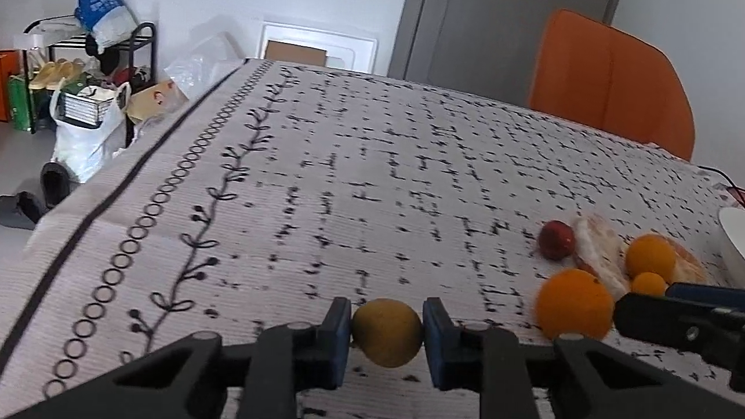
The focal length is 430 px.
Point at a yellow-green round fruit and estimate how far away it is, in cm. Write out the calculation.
Position in the image: (388, 331)
Edges: (387, 299), (387, 368)
Size in the image = 368 − 299 = 69 px
Physical size ≈ 2.2 cm
Depth = focal length × physical size / size in the image = 430 × 2.2 / 69 = 13.7 cm
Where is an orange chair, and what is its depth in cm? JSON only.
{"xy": [611, 84], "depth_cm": 82.5}
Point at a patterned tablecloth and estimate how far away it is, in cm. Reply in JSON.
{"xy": [371, 189], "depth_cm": 28.3}
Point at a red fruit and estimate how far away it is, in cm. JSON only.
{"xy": [555, 240], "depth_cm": 26.0}
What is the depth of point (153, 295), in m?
0.17
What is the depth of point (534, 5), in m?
1.57
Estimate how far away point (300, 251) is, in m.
0.22
